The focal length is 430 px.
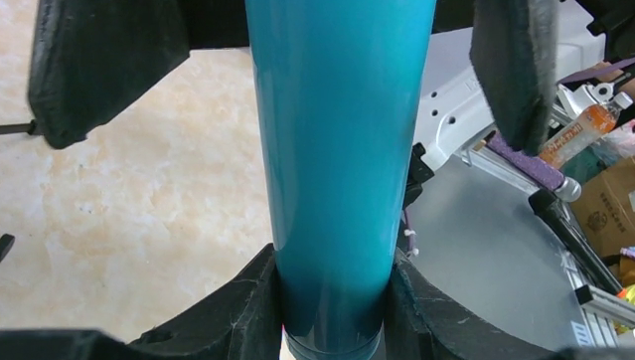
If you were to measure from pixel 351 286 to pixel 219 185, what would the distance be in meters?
0.41

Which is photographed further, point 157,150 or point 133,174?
point 157,150

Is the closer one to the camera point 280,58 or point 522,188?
point 280,58

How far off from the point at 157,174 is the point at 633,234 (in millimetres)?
2904

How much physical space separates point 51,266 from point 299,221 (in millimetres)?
342

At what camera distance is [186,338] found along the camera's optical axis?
71 millimetres

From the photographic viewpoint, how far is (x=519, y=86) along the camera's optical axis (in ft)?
0.23

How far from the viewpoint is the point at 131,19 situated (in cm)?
11.4

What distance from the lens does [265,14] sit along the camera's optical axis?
0.229ft

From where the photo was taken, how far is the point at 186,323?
81 mm

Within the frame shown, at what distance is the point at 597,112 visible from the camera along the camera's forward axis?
85.1 cm

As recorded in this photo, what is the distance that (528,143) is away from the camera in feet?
0.24

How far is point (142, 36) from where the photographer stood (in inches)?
4.71

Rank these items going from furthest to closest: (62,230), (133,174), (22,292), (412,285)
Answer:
(133,174)
(62,230)
(22,292)
(412,285)

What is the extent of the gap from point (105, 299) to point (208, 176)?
17.7cm

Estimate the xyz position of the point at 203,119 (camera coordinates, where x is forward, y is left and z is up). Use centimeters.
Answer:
(54.3, 14.2, 7.4)

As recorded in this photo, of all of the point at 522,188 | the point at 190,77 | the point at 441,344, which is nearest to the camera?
the point at 441,344

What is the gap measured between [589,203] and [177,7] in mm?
3286

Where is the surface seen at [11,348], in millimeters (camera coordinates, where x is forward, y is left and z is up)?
(33, 24, -13)

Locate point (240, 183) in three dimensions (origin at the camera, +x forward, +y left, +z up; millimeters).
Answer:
(509, 89, -5)

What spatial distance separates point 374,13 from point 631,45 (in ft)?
1.36

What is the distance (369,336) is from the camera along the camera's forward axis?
0.12 metres
